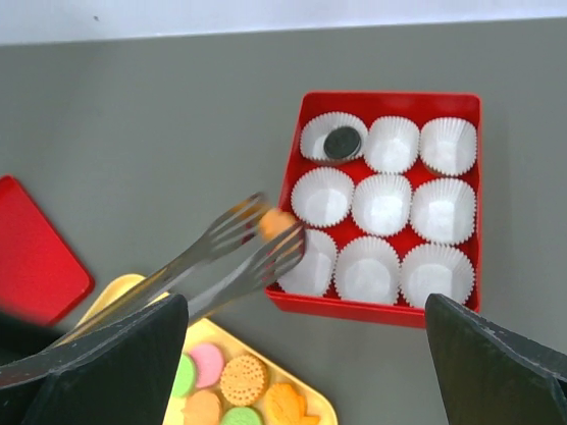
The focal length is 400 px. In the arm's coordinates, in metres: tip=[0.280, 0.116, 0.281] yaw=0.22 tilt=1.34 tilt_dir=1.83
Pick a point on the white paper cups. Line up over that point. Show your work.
White paper cups: at (382, 204)
Where the gripper would land: (352, 390)
Error right in the image ~ 0.044 m
Error up in the image ~ 0.200 m
Image right, in the arm's axes = (cos(yaw), sin(yaw)) = (cos(0.22), sin(0.22)) = (0.976, 0.218)
Image up, in the arm's axes = (-sin(yaw), cos(yaw)) = (-0.218, 0.976)
Move = error right * image right + error up * image up = 0.044 * (0.976, 0.218) + 0.200 * (-0.218, 0.976) = (-0.001, 0.205) m
Target = tip + move = (0.280, 0.116) + (-0.001, 0.205) = (0.279, 0.321) m
Length of the move = sqrt((-0.001)**2 + 0.205**2) = 0.205 m
Lined up already (within 0.02 m)? 0.205 >= 0.02, so no
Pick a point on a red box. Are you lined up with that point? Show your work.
Red box: at (393, 99)
Where the gripper would land: (352, 390)
Error right in the image ~ 0.064 m
Error up in the image ~ 0.314 m
Image right, in the arm's axes = (cos(yaw), sin(yaw)) = (cos(0.22), sin(0.22)) = (0.976, 0.218)
Image up, in the arm's axes = (-sin(yaw), cos(yaw)) = (-0.218, 0.976)
Move = error right * image right + error up * image up = 0.064 * (0.976, 0.218) + 0.314 * (-0.218, 0.976) = (-0.006, 0.320) m
Target = tip + move = (0.280, 0.116) + (-0.006, 0.320) = (0.274, 0.436) m
Length of the move = sqrt((-0.006)**2 + 0.320**2) = 0.320 m
Lined up (within 0.02 m)? 0.320 >= 0.02, so no
